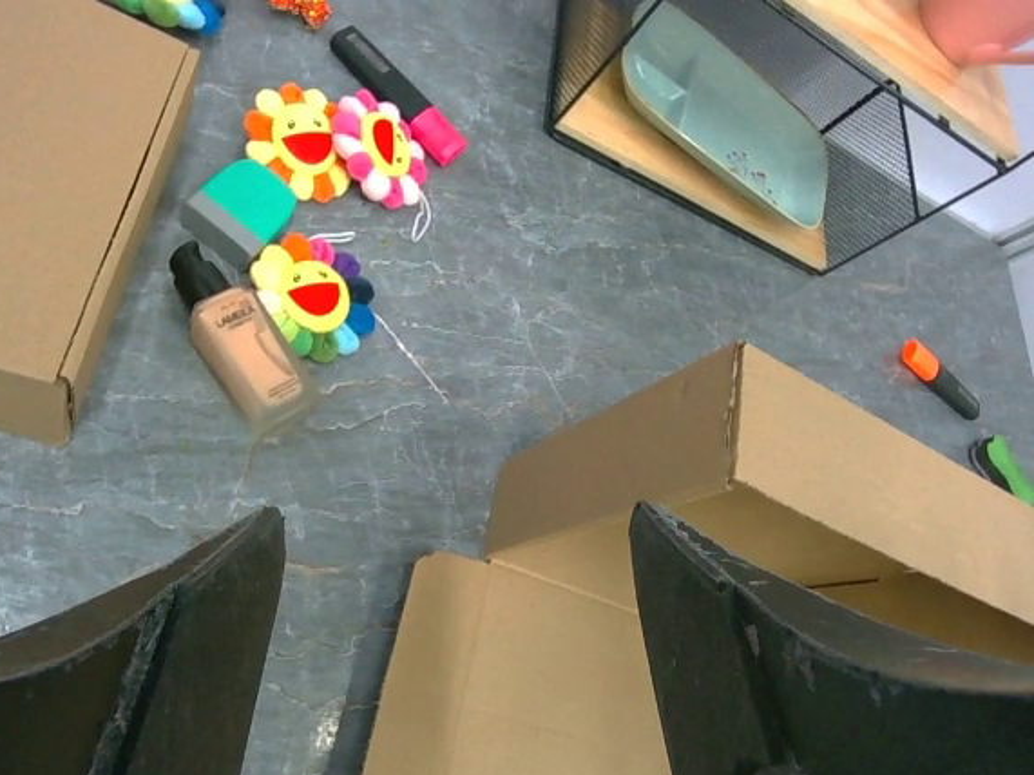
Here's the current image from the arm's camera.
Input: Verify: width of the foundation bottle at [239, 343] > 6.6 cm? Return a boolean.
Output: False
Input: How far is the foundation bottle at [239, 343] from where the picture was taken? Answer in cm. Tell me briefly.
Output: The camera is separated from the foundation bottle at [239, 343] by 33.7 cm.
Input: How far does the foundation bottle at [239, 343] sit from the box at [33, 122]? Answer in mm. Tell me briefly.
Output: distance from the box at [33, 122] to the foundation bottle at [239, 343] is roughly 121 mm
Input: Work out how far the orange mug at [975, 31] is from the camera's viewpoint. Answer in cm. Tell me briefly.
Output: The estimated depth of the orange mug at [975, 31] from the camera is 46.6 cm.
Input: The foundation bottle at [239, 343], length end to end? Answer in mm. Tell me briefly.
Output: The longest side of the foundation bottle at [239, 343] is approximately 100 mm.
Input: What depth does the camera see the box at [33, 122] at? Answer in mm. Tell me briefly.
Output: The camera sees the box at [33, 122] at a depth of 289 mm.
